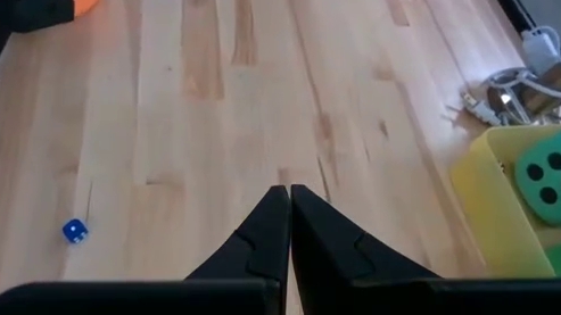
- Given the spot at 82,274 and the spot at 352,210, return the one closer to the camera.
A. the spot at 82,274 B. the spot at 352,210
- A. the spot at 82,274
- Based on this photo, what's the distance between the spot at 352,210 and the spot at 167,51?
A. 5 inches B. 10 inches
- B. 10 inches
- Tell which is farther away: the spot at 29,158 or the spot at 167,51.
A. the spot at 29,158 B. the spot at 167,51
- B. the spot at 167,51
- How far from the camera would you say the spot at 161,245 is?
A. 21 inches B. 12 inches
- B. 12 inches
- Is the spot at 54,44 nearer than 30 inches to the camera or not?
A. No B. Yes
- B. Yes
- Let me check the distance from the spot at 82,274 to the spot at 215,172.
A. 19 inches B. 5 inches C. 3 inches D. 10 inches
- B. 5 inches
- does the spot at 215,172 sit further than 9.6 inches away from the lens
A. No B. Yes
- B. Yes
